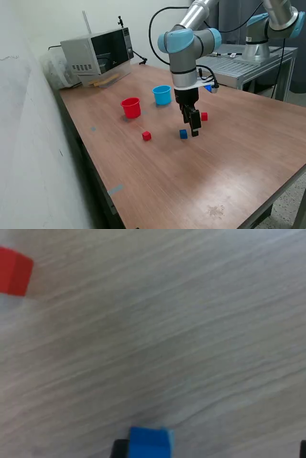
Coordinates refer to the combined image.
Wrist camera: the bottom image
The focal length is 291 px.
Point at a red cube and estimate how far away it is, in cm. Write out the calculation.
Position in the image: (14, 271)
Opposite edges: (16, 251), (16, 296)
Size in the image = 296 - 251 = 45 px
True size: about 2.7 cm
Distance = focal length * true size / size in the image = 291 * 2.7 / 45 = 17.5 cm
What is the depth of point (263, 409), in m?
0.201
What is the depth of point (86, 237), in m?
0.184
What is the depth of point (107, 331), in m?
0.191
